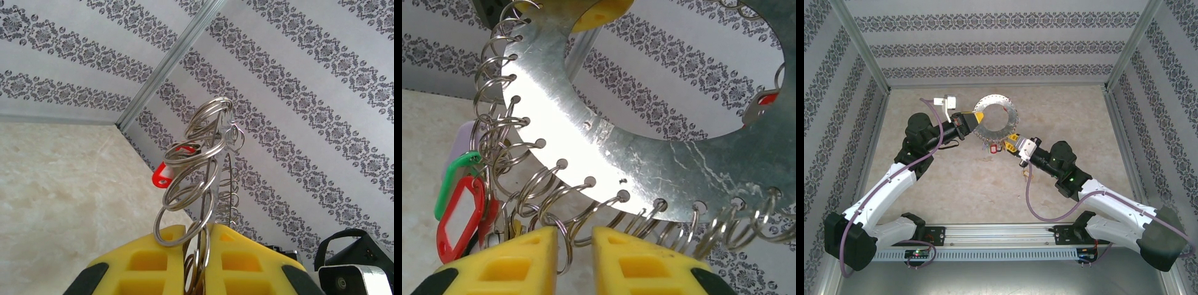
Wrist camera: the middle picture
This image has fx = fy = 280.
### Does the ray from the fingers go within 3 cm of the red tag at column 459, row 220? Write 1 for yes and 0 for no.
0

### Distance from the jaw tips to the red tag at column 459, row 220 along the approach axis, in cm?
2.4 cm

